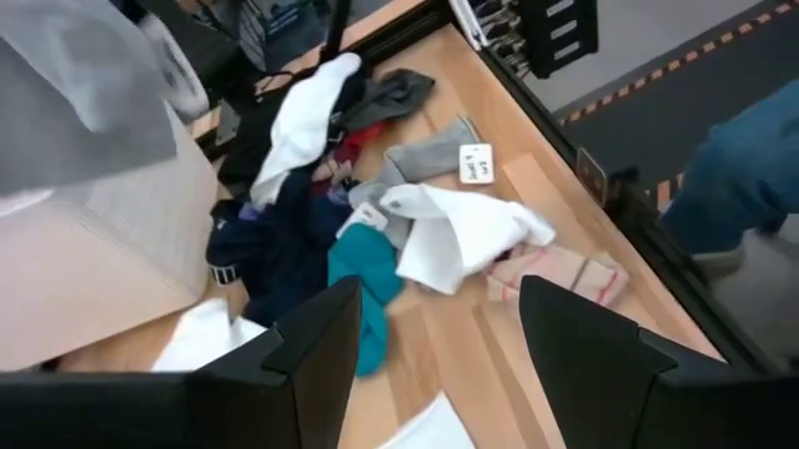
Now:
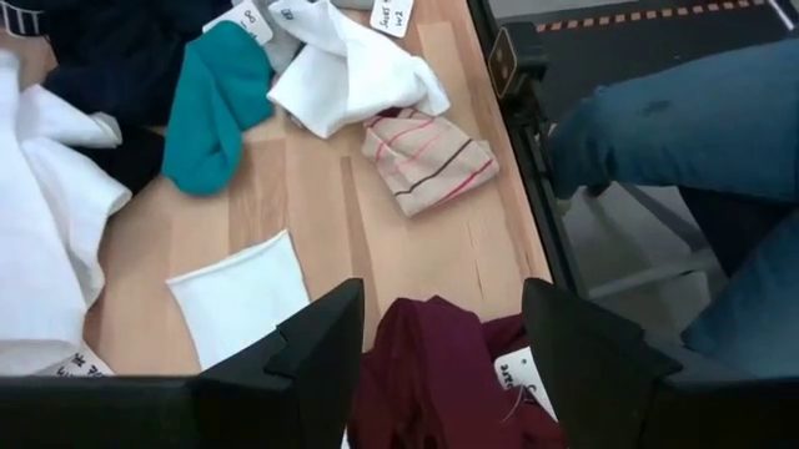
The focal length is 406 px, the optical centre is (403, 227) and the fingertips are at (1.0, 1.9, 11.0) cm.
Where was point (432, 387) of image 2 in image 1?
out of view
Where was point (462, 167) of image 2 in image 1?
[589, 288]
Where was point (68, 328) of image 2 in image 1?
out of view
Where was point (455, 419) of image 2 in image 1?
out of view
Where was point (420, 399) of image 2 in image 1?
out of view
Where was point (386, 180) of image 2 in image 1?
[518, 319]
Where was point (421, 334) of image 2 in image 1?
out of view
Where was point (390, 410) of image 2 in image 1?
out of view
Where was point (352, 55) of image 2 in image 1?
[454, 220]
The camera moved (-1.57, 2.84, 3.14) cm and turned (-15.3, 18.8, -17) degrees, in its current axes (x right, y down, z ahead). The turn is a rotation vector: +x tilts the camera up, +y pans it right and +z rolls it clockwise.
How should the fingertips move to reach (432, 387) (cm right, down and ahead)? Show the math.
In image 1: out of view, so can't triangulate
Depth by eye: about 22.6 cm
Right of the camera = (x - centre x) * depth / focal length = (432 - 403) * 22.6 / 406 = 1.6 cm
Down from the camera = (y - centre y) * depth / focal length = (387 - 227) * 22.6 / 406 = 8.9 cm
From the fingertips = (right, down, depth) - fingertips = (1.6, 8.9, 22.6) - (1.0, 1.9, 11.0) = (0.6, 7.0, 11.6) cm
If I closed now, would that point be between the fingertips? no
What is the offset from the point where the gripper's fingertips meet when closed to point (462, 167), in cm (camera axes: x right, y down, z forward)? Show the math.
In image 1: (589, 288)
Lens distortion: small
Corrected for the turn = (589, 288) rotated by (15.3, -18.8, 17) degrees = (436, 207)
Parallax in y = 207 - 167 = 40 px
Pixels from centre = 207 - 227 = -20 px
Depth = (focal length * move down - pixels from centre * move ahead) / parallax = (406 * 2.84 - (-20) * 3.14) / 40 = (1153.04 - (-62.8)) / 40 = 1215.84 / 40 = 30.4 cm
Right of the camera = (x - centre x) * depth / focal length = (462 - 403) * 30.4 / 406 = 4.4 cm
Down from the camera = (y - centre y) * depth / focal length = (167 - 227) * 30.4 / 406 = -4.5 cm
From the fingertips = (right, down, depth) - fingertips = (4.4, -4.5, 30.4) - (1.0, 1.9, 11.0) = (3.4, -6.4, 19.4) cm
If I closed now, would that point be between the fingertips? no
